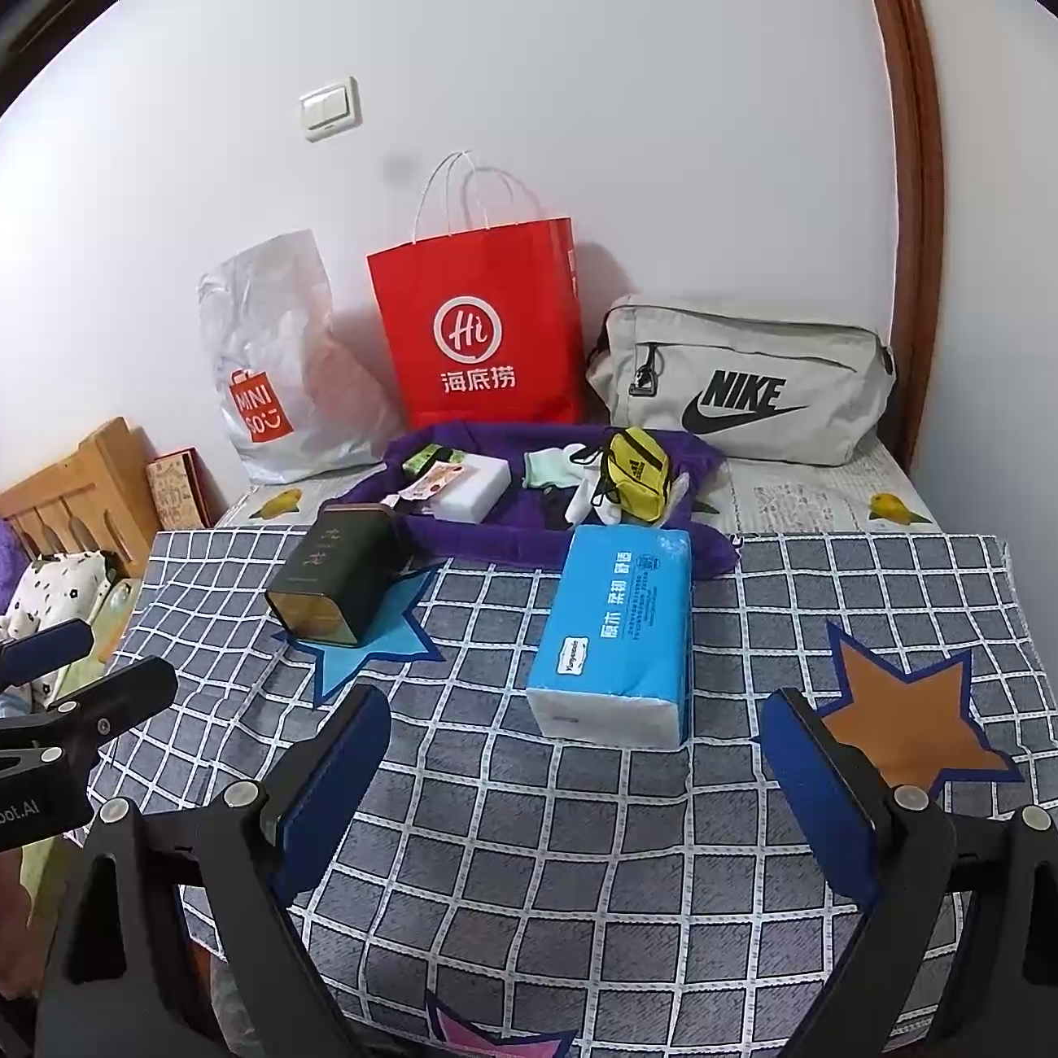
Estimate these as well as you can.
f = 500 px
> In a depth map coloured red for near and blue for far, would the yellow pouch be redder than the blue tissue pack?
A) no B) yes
A
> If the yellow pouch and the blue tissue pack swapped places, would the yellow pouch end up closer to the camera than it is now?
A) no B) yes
B
